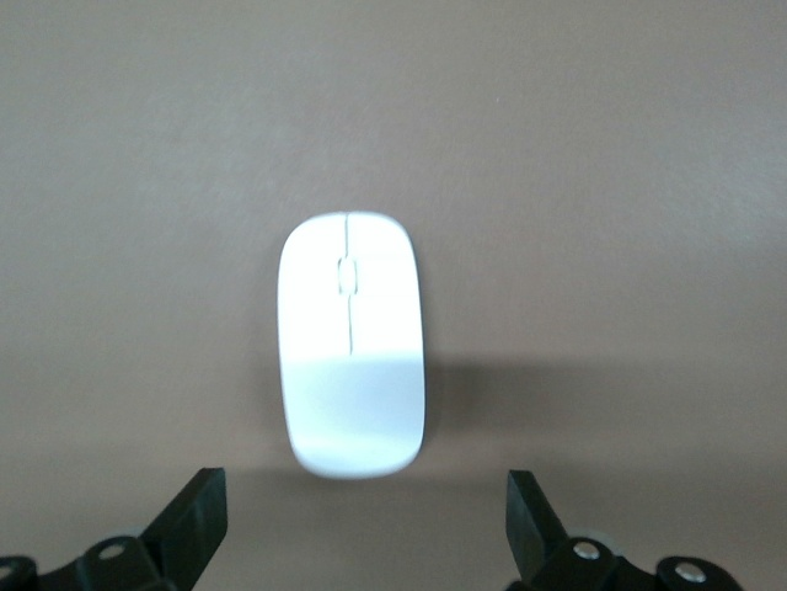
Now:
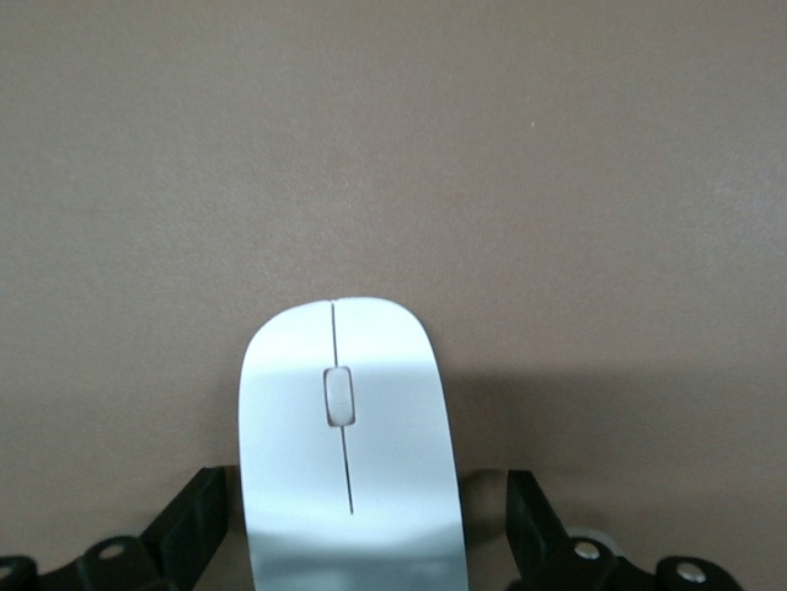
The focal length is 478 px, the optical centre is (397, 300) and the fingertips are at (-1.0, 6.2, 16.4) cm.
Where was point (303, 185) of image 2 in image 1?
[328, 131]
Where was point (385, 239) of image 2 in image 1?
[385, 176]
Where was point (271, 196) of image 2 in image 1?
[304, 138]
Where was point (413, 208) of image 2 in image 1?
[408, 155]
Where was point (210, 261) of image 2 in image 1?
[258, 182]
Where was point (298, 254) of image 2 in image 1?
[321, 181]
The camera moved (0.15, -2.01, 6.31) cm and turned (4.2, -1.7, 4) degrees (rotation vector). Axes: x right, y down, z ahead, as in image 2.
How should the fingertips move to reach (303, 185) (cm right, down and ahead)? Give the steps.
Same point in image 1: (328, 131)
Lens distortion: small
Corrected for the turn = (328, 131) rotated by (-4.2, 1.7, -4) degrees = (334, 175)
Disparity in x = 334 - 303 = 31 px
Pixels from centre = 334 - 397 = -63 px
Depth = (focal length × move right - pixels from centre × move ahead) / disparity = (478 × 0.15 - (-63) × 6.31) / 31 = (71.7 - (-397.53)) / 31 = 469.23 / 31 = 15.1 cm
Right of the camera = (x - centre x) × depth / focal length = (303 - 397) × 15.1 / 478 = -3.0 cm
Down from the camera = (y - centre y) × depth / focal length = (185 - 300) × 15.1 / 478 = -3.6 cm
Offset = (right, down, depth) - fingertips = (-3.0, -3.6, 15.1) - (-1.0, 6.2, 16.4) = (-2.0, -9.8, -1.3) cm
Would the fingertips close on that exact spot? no
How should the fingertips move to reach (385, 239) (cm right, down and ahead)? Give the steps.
Same point in image 1: (385, 176)
Lens distortion: small
Corrected for the turn = (385, 176) rotated by (-4.2, 1.7, -4) degrees = (392, 213)
Disparity in y = 213 - 239 = -26 px
Pixels from centre = 213 - 300 = -87 px
Depth = (focal length × move down - pixels from centre × move ahead) / disparity = (478 × (-2.01) - (-87) × 6.31) / (-26) = (-960.78 - (-548.97)) / (-26) = -411.81 / (-26) = 15.8 cm
Right of the camera = (x - centre x) × depth / focal length = (385 - 397) × 15.8 / 478 = -0.4 cm
Down from the camera = (y - centre y) × depth / focal length = (239 - 300) × 15.8 / 478 = -2.0 cm
Offset = (right, down, depth) - fingertips = (-0.4, -2.0, 15.8) - (-1.0, 6.2, 16.4) = (0.6, -8.2, -0.6) cm
Would the fingertips close on that exact spot? no
